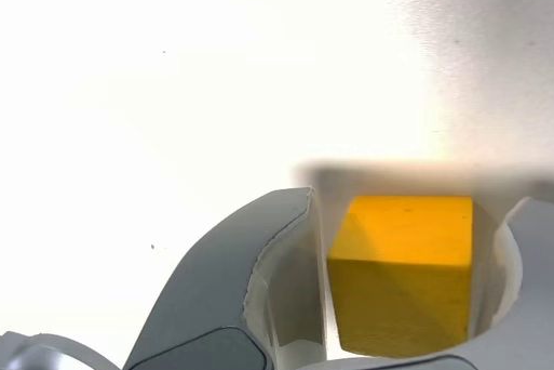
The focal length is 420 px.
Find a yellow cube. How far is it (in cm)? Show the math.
Position in the image: (400, 252)
Endpoints: (329, 276), (470, 276)
Apparent span = 470 - 329 = 141 px
Physical span ~ 3.8 cm
Distance = focal length * physical span / apparent span = 420 * 3.8 / 141 = 11.3 cm
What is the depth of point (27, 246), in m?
0.24
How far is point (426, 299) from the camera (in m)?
0.12
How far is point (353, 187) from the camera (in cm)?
15.3
